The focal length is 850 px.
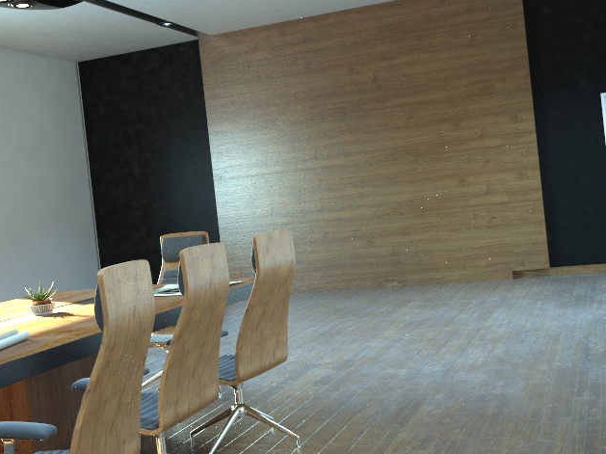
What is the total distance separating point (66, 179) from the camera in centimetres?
1236

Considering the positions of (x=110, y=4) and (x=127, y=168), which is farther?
(x=127, y=168)

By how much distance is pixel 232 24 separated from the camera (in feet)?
37.5

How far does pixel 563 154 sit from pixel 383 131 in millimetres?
2258

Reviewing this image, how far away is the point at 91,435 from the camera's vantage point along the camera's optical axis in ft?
8.88

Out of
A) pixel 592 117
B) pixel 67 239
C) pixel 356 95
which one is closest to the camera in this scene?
pixel 592 117

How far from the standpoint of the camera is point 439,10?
10.9m

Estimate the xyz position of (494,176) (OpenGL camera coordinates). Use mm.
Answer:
(2407, 631, -10811)

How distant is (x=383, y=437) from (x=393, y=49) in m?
7.53

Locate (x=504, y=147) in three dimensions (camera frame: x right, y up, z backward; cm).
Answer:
(251, 99, -1075)

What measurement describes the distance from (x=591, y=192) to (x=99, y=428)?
8894 millimetres

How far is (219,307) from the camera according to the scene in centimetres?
377

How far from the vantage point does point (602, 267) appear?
415 inches

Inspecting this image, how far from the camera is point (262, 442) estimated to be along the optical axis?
4571 millimetres

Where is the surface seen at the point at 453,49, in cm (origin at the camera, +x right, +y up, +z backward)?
(191, 225, -1088)

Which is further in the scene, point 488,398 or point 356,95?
point 356,95

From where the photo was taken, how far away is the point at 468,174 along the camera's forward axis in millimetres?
10920

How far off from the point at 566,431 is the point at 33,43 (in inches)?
361

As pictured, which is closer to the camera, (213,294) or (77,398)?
(213,294)

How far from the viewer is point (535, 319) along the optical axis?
761 cm

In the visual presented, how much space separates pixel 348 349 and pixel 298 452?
2.78m

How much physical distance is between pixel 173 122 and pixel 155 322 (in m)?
8.59

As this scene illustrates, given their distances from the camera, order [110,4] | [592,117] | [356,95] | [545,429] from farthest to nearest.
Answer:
[356,95] → [592,117] → [110,4] → [545,429]
